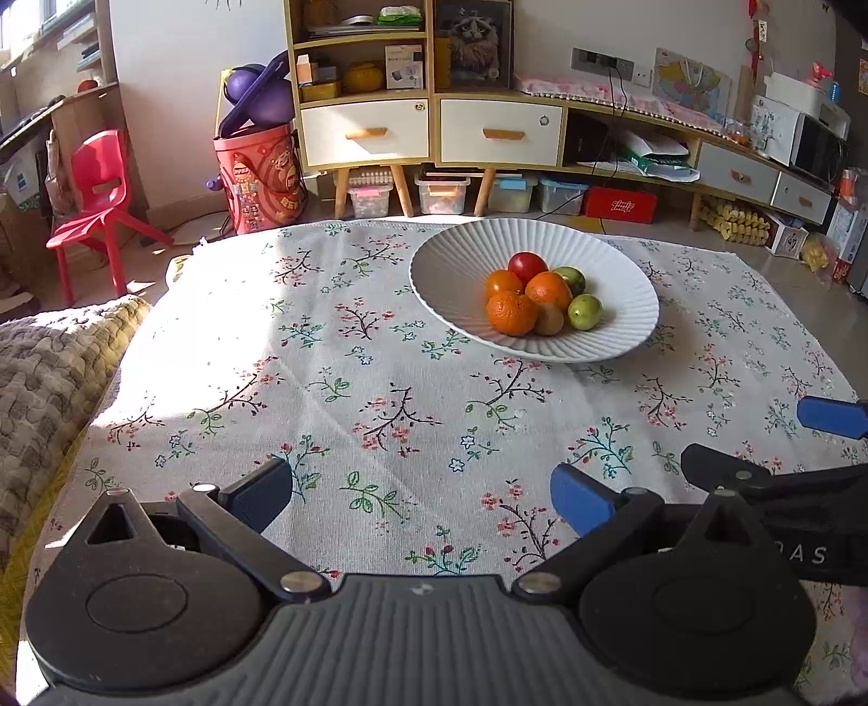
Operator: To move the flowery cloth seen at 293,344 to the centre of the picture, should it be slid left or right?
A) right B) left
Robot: A)
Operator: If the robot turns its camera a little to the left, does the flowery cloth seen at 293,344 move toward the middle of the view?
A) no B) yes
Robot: B)
